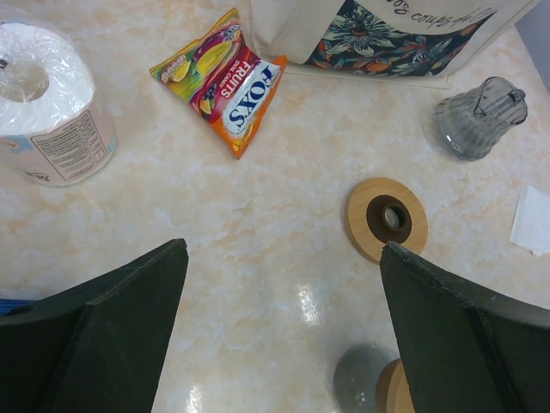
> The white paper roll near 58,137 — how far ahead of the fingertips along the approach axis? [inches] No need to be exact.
About 5 inches.
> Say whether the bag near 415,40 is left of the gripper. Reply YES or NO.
NO.
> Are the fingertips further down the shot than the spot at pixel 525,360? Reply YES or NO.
NO.
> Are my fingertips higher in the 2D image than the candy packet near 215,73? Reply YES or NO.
NO.
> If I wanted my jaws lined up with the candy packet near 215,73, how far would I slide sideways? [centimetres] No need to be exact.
8 centimetres left.
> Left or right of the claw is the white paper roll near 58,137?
Left.
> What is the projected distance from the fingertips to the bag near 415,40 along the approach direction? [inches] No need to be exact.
About 13 inches.
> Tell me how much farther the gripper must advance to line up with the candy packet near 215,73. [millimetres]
About 284 millimetres.
